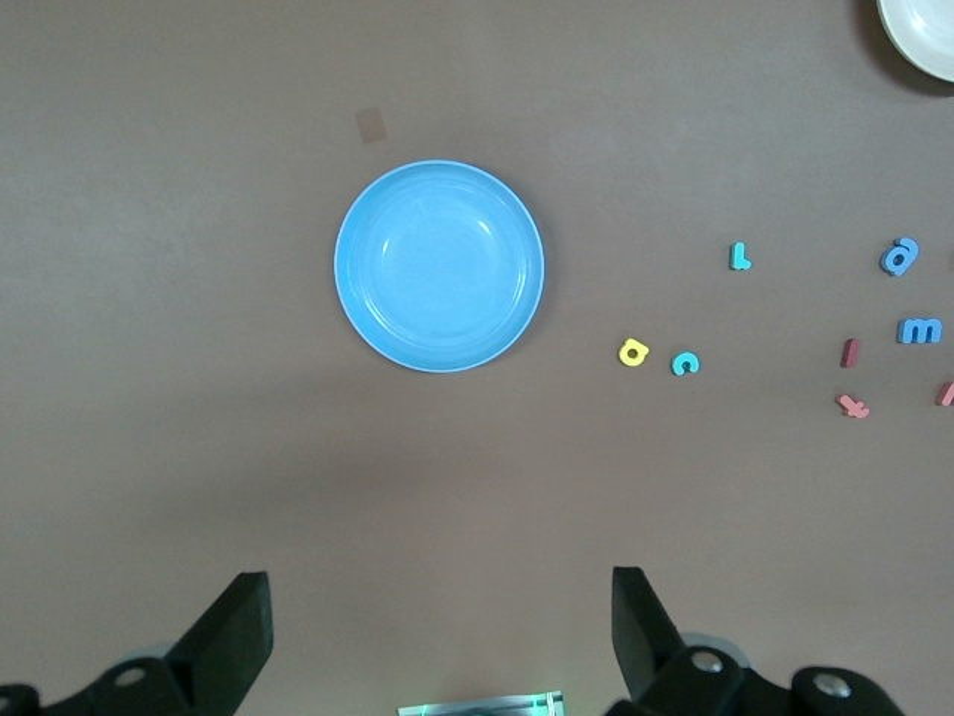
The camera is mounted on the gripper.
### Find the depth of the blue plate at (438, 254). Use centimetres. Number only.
55.8

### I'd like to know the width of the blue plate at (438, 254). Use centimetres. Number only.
19.7

